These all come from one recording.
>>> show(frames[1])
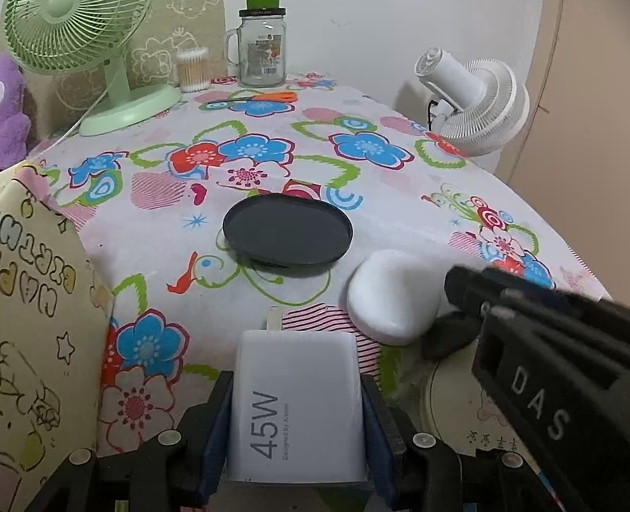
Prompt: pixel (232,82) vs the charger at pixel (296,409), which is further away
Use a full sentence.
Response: Comparing how far pixel (232,82) and the charger at pixel (296,409) are from the camera, the farther is pixel (232,82).

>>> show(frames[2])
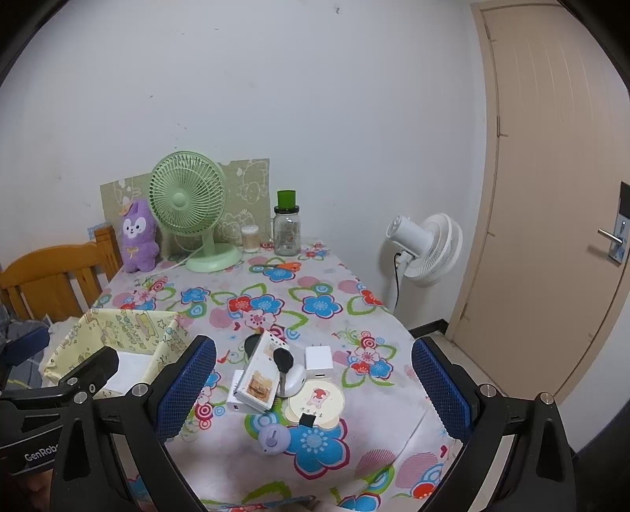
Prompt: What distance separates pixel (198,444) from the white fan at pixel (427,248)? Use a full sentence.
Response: Measured point to point, pixel (198,444) and the white fan at pixel (427,248) are 839 millimetres apart.

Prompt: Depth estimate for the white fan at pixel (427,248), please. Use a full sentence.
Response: In camera coordinates, the white fan at pixel (427,248) has a depth of 783 millimetres.

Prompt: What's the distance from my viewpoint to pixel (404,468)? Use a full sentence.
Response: Pixel (404,468) sits 189 millimetres from the camera.

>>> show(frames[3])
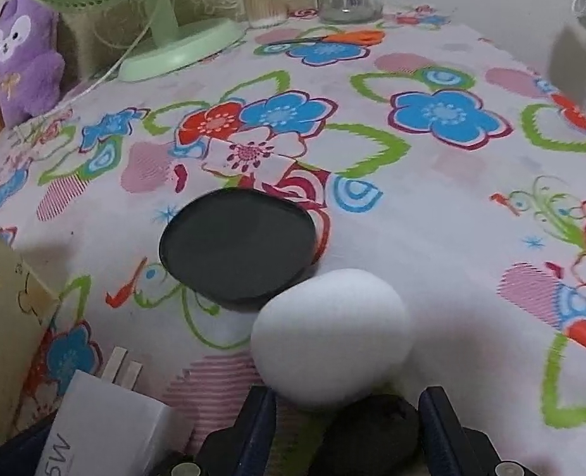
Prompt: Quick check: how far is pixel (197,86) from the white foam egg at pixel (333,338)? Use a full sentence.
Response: Pixel (197,86) and the white foam egg at pixel (333,338) sit about 311 millimetres from each other.

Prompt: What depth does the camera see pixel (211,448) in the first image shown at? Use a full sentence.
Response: The camera sees pixel (211,448) in the first image shown at a depth of 67 millimetres.

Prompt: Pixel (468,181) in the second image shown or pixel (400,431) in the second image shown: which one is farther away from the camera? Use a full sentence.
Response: Ranking pixel (468,181) in the second image shown and pixel (400,431) in the second image shown by depth, the farther comes out as pixel (468,181) in the second image shown.

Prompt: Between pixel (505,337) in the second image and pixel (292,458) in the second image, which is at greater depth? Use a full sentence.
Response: Of the pair pixel (505,337) in the second image and pixel (292,458) in the second image, the one farther out is pixel (505,337) in the second image.

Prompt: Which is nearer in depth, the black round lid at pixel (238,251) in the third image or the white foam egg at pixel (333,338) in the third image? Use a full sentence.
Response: Of the black round lid at pixel (238,251) in the third image and the white foam egg at pixel (333,338) in the third image, the camera is closer to the white foam egg.

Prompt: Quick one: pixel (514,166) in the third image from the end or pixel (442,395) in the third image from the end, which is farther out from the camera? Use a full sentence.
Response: Of pixel (442,395) in the third image from the end and pixel (514,166) in the third image from the end, the one sitting further away is pixel (514,166) in the third image from the end.

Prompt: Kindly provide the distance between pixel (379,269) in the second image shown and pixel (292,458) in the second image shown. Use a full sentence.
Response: As the crow flies, pixel (379,269) in the second image shown to pixel (292,458) in the second image shown is 892 millimetres.

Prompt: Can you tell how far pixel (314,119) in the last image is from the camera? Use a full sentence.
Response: From the lens, pixel (314,119) in the last image is about 254 millimetres away.

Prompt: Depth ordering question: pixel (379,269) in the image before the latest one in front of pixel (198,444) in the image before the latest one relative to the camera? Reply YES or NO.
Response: NO.

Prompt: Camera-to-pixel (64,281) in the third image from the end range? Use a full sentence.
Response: Pixel (64,281) in the third image from the end is at a depth of 99 millimetres.

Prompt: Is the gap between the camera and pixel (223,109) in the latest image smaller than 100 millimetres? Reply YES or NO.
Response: NO.

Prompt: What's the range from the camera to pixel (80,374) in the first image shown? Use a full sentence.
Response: From the lens, pixel (80,374) in the first image shown is about 97 millimetres away.

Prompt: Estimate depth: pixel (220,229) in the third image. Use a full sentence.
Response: The camera sees pixel (220,229) in the third image at a depth of 169 millimetres.

